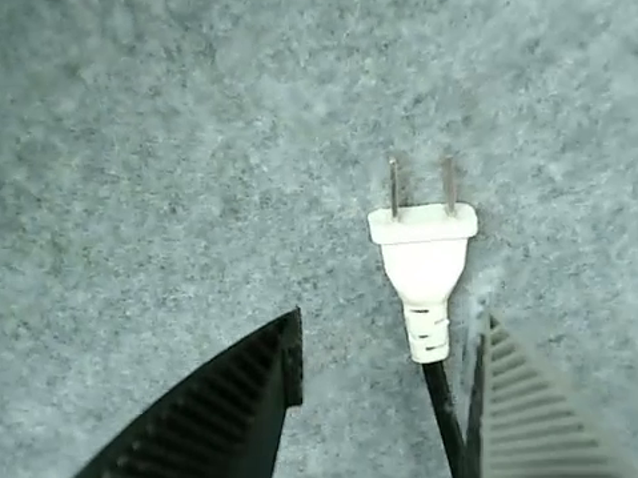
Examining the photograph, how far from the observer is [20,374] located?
0.172 metres

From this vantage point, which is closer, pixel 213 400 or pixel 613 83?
pixel 213 400

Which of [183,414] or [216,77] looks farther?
[216,77]

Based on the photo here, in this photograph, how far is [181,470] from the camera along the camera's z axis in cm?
8.7

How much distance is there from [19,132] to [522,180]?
0.118m

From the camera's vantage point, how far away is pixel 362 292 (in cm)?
15.6

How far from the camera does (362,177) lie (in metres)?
0.143

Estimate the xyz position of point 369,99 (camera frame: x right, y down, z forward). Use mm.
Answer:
(11, -31, 135)

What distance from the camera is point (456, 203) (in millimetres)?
145

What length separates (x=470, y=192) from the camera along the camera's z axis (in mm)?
143

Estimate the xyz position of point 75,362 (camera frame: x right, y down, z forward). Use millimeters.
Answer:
(-68, 34, 169)

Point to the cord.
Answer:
(444,418)

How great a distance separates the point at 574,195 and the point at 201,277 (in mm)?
94

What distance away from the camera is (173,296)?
0.159 metres

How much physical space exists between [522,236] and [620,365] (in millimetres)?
49

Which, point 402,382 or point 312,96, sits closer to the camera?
point 312,96

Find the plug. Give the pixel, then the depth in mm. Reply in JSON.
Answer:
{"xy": [424, 258], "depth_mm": 138}

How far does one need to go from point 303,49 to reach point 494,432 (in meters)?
0.087

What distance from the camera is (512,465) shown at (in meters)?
0.084
